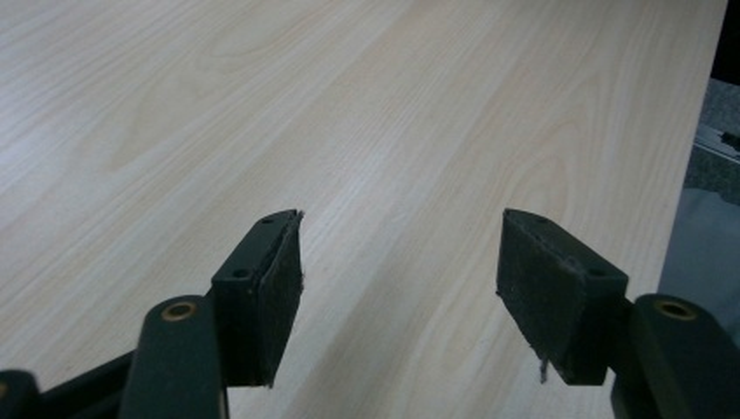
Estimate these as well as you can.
camera distance: pixel (657,187) less than pixel (164,259)? (Y/N) Answer: N
Find the distance between pixel (157,117) and pixel (613,61). Answer: The vector from pixel (157,117) to pixel (613,61) has a length of 10.8 inches.
At what distance from the camera does pixel (306,267) appear? Answer: Relative to the camera, pixel (306,267) sits at a depth of 6.4 inches.
From the camera, how far is pixel (655,157)? Answer: The z-distance from the camera to pixel (655,157) is 8.1 inches.
i need the depth for pixel (157,117) Answer: The camera is separated from pixel (157,117) by 7.7 inches.
how far is it pixel (306,267) to pixel (655,157) Answer: Pixel (306,267) and pixel (655,157) sit about 7.7 inches from each other.
